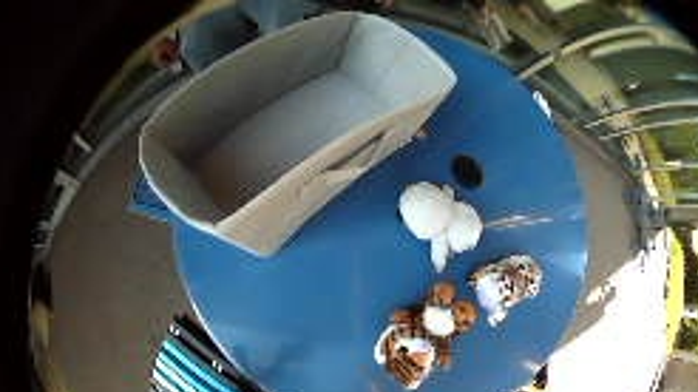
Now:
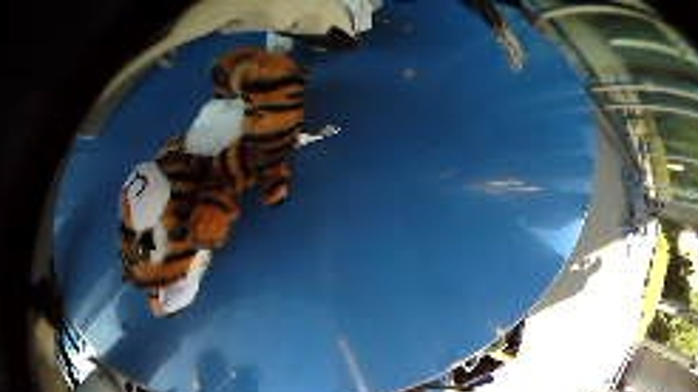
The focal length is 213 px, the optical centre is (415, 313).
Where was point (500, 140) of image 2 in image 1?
hidden
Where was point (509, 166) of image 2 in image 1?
hidden
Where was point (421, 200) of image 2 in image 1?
hidden
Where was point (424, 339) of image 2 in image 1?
[494, 386]
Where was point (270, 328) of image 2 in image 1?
[436, 389]
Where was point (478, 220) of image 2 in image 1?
[516, 325]
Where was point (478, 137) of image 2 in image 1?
hidden
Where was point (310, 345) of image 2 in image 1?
out of view
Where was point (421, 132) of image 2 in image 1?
hidden
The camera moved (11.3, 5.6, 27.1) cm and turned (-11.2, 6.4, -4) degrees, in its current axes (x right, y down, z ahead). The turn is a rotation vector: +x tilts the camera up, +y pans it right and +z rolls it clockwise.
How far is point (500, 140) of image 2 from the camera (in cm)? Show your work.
Match in image 1: hidden, so can't triangulate
Depth ~ 20.8 cm
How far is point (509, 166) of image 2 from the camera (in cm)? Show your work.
Match in image 1: hidden, so can't triangulate
Depth ~ 22.7 cm
